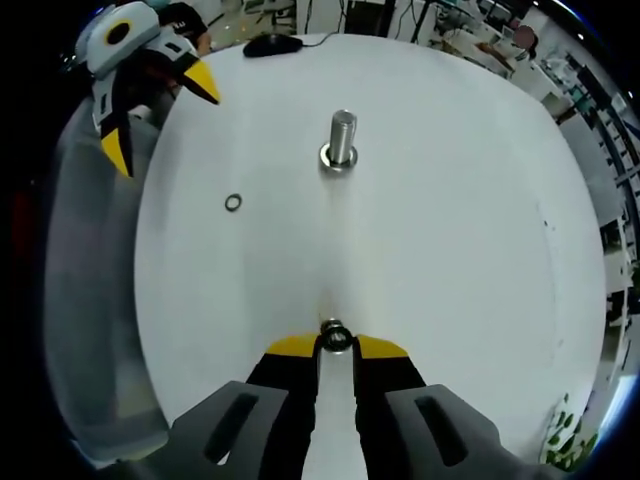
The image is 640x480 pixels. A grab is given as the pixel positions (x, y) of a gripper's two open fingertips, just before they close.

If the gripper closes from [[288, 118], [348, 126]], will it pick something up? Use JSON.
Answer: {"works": false, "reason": "slips"}

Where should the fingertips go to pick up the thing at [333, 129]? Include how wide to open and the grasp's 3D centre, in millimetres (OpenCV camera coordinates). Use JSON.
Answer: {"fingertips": [[317, 140], [363, 147]], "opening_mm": 40, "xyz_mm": [11, -85, 166]}

